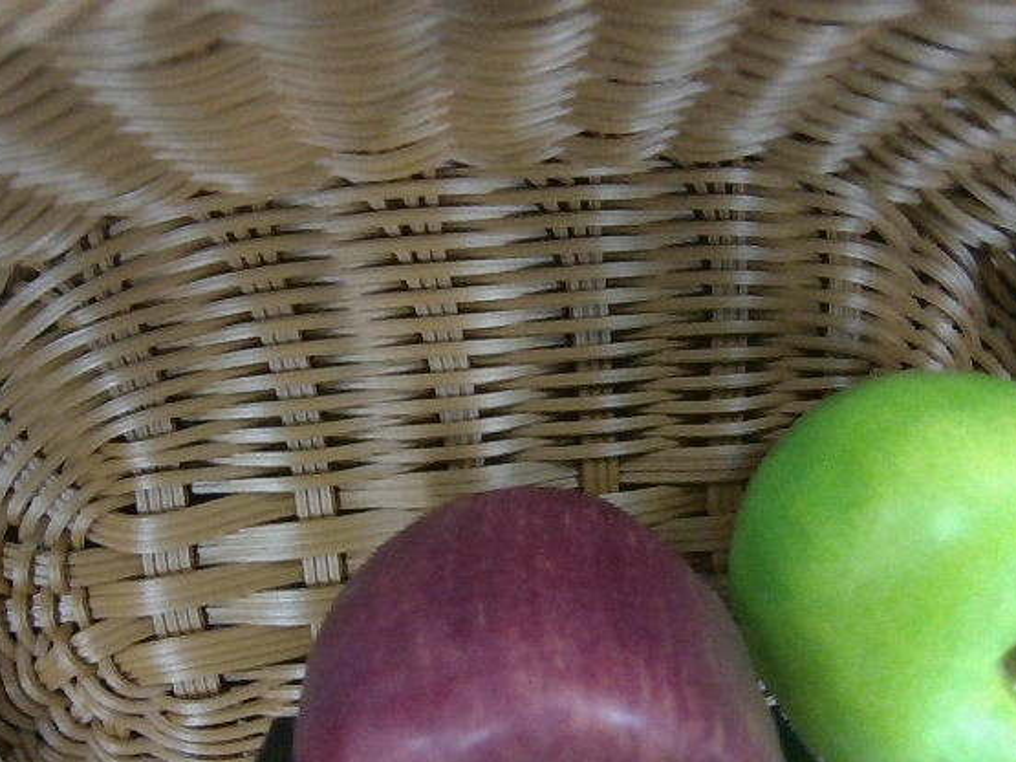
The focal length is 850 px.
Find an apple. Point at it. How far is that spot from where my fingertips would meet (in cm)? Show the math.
Where the fingertips would meet: at (522, 746), depth ≈ 16.0 cm
Apple: at (535, 704), depth ≈ 11.3 cm
Forward = object depth − fingertip depth = 11.3 − 16.0 = -4.7 cm
Right of the fingertips ≈ -0.2 cm
Down from the fingertips ≈ -2.2 cm
Total distance = √(forward² + right² + down²) = √((-4.7)² + (-0.2)² + (-2.2)²) = 5.2 cm
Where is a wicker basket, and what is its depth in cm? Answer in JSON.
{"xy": [246, 283], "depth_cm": 17.4}
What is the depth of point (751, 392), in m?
0.197
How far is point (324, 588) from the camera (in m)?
0.191
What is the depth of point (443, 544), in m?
0.142
